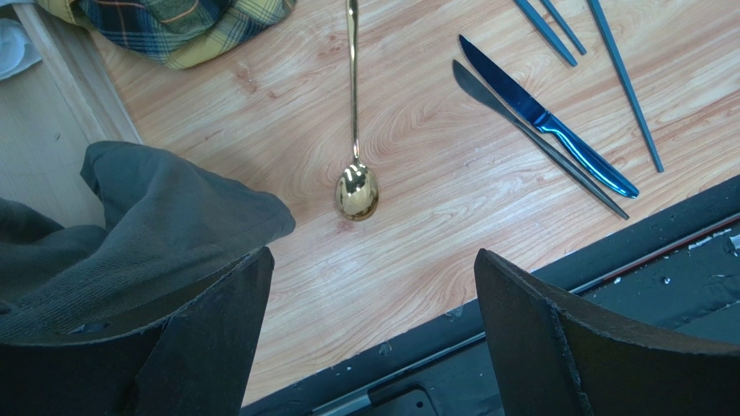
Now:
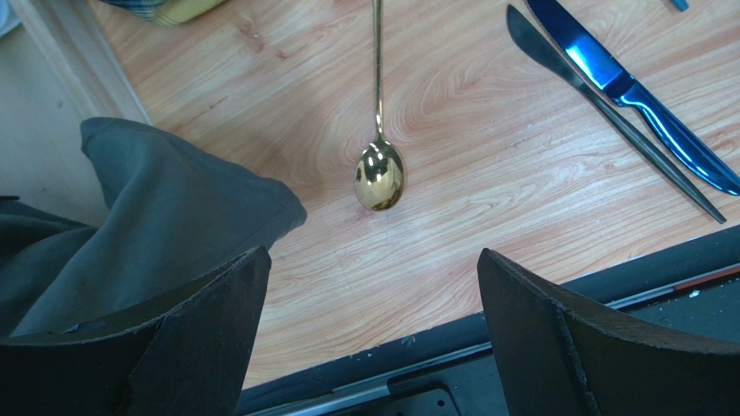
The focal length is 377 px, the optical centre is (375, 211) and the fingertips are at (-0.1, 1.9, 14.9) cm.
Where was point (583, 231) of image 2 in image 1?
[527, 233]
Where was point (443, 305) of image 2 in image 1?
[416, 308]
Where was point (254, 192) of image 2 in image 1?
[251, 200]
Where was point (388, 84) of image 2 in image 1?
[363, 118]
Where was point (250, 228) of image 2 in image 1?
[249, 231]
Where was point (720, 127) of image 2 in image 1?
[612, 147]
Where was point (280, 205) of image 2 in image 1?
[274, 211]
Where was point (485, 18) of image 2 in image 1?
[437, 69]
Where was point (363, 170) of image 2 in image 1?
[344, 184]
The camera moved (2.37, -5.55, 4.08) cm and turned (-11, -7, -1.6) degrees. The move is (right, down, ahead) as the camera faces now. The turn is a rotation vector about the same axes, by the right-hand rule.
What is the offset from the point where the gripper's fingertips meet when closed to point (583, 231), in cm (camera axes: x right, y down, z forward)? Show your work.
Match in image 1: (527, 233)
Lens distortion: small
Without the rotation = (527, 233) rotated by (11, 7, 1.6) degrees = (585, 165)
Disparity in y = 165 - 231 = -66 px
Pixels from centre = 165 - 211 = -46 px
Depth = (focal length * move down - pixels from centre * move ahead) / disparity = (377 * (-5.55) - (-46) * 4.08) / (-66) = (-2092.35 - (-187.68)) / (-66) = -1904.67 / (-66) = 28.9 cm
Right of the camera: about 16.2 cm
Down from the camera: about 1.5 cm
Offset = (right, down, depth) - fingertips = (16.2, 1.5, 28.9) - (-0.1, 1.9, 14.9) = (16.3, -0.4, 14.0) cm
If I closed now, would that point be between the fingertips? no
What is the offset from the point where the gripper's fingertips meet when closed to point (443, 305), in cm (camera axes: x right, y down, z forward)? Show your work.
Match in image 1: (416, 308)
Lens distortion: small
Without the rotation = (416, 308) rotated by (11, 7, 1.6) degrees = (460, 236)
Disparity in y = 236 - 305 = -69 px
Pixels from centre = 236 - 211 = 25 px
Depth = (focal length * move down - pixels from centre * move ahead) / disparity = (377 * (-5.55) - 25 * 4.08) / (-69) = (-2092.35 - 102) / (-69) = -2194.35 / (-69) = 31.8 cm
Right of the camera = (x - centre x) * depth / focal length = (443 - 375) * 31.8 / 377 = 5.7 cm
Down from the camera = (y - centre y) * depth / focal length = (305 - 211) * 31.8 / 377 = 7.9 cm
Offset = (right, down, depth) - fingertips = (5.7, 7.9, 31.8) - (-0.1, 1.9, 14.9) = (5.8, 6.0, 16.9) cm
If I closed now, would that point be between the fingertips? no
